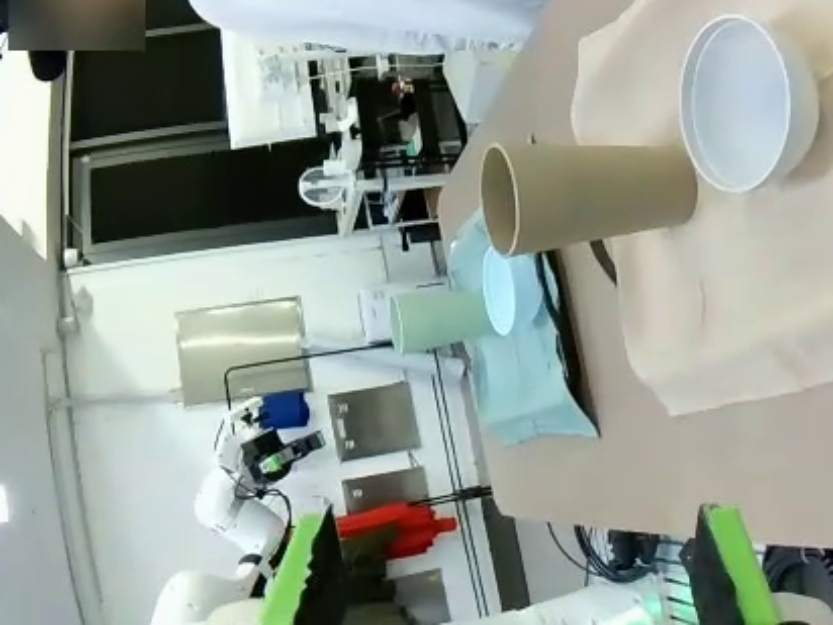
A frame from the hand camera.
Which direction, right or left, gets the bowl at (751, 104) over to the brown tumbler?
left
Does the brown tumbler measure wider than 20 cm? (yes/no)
no
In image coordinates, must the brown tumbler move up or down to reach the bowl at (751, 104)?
up
